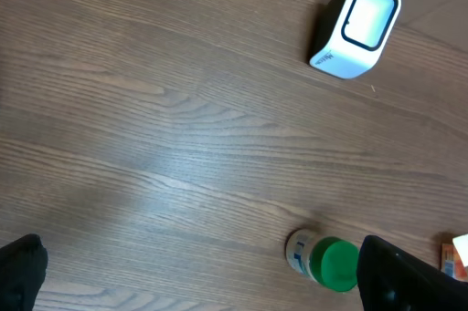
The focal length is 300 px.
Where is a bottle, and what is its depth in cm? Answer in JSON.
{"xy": [322, 255], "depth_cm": 37.2}
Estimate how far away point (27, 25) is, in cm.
39.1
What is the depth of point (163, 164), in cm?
41.9
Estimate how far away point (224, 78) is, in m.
0.453
